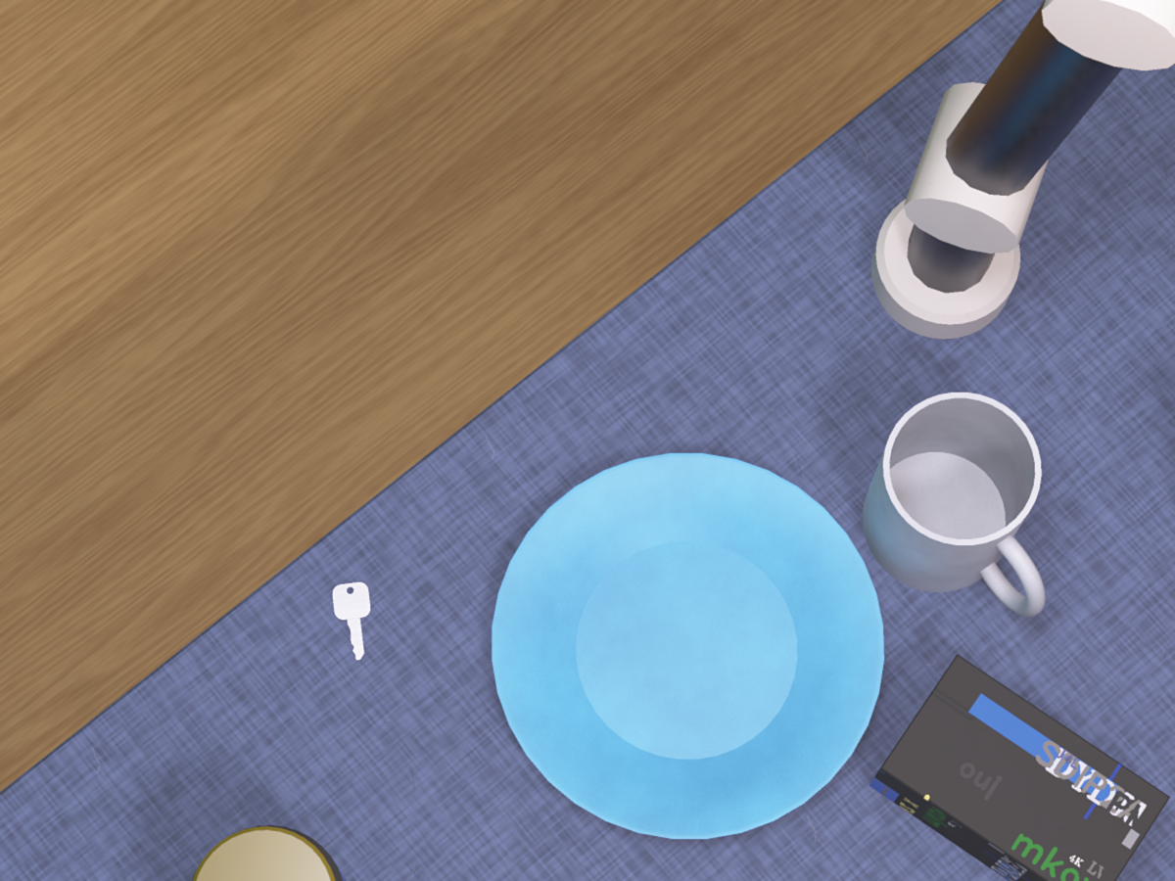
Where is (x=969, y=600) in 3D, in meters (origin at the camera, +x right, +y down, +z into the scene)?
(0.202, 0.084, 1.624)

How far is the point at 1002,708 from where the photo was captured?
5.079 feet

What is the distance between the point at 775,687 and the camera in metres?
1.608

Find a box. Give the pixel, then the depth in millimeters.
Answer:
(1016,784), 1538 millimeters

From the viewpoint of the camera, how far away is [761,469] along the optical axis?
162.0cm

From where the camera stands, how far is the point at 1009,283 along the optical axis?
5.360 feet

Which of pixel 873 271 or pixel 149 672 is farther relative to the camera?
pixel 149 672

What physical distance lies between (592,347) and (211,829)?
32.6 cm

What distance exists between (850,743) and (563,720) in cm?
14.8

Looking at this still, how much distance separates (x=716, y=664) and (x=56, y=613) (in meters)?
0.866

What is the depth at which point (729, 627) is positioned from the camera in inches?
63.61

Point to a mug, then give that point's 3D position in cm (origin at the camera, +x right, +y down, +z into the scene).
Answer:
[957, 494], at (19.6, 2.9, 163.5)

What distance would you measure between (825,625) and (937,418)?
127mm

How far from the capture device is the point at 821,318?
1.663 metres

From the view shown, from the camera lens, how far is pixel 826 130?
8.007 feet

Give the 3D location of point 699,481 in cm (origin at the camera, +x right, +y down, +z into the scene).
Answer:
(5.9, 2.1, 162.3)

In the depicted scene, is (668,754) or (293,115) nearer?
(668,754)

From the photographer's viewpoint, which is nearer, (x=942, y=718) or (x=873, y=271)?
(x=942, y=718)

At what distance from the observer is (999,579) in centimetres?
159.6
